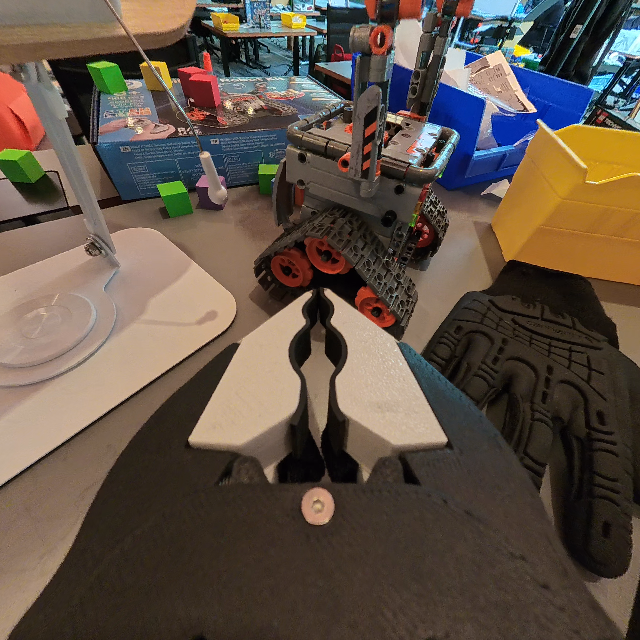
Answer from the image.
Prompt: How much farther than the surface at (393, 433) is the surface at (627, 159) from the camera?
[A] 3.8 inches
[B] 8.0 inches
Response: B

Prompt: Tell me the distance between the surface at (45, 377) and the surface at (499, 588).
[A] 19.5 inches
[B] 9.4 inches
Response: B

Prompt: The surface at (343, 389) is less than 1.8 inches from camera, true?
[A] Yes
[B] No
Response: B

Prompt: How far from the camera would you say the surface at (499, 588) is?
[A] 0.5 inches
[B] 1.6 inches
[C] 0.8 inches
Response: B

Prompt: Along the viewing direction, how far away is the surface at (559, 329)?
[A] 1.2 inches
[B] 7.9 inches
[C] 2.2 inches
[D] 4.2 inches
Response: B

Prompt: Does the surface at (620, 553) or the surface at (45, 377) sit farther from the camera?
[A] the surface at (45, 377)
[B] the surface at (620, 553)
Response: A

